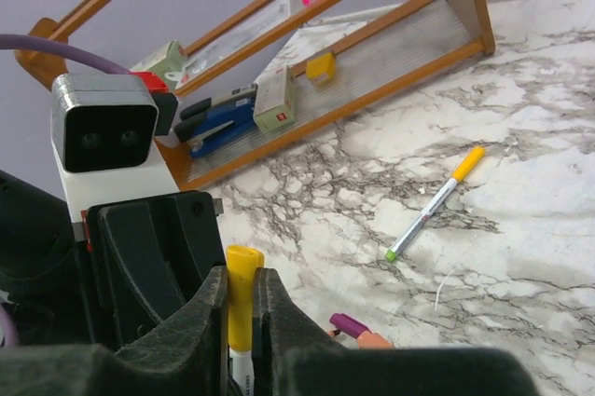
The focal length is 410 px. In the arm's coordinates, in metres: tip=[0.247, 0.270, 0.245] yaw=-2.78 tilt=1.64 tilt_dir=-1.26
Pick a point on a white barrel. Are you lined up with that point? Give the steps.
White barrel: at (241, 369)
Going straight down, the gripper lands at: (245, 276)
Offset right in the picture: about -0.019 m
Offset up in the picture: about -0.022 m
Picture right, in the arm's axes = (cos(yaw), sin(yaw)) = (cos(-2.78), sin(-2.78)) = (-0.935, -0.354)
Picture up, in the arm's axes = (-sin(yaw), cos(yaw)) = (0.354, -0.935)
Move = offset right * picture right + offset up * picture up = -0.019 * (-0.935, -0.354) + (-0.022) * (0.354, -0.935) = (0.010, 0.027) m
Goal = tip + move = (0.247, 0.270) + (0.010, 0.027) = (0.257, 0.297) m
Distance to move = sqrt(0.010^2 + 0.027^2) = 0.029 m
Lined up (within 0.02 m)? 0.029 >= 0.02, so no
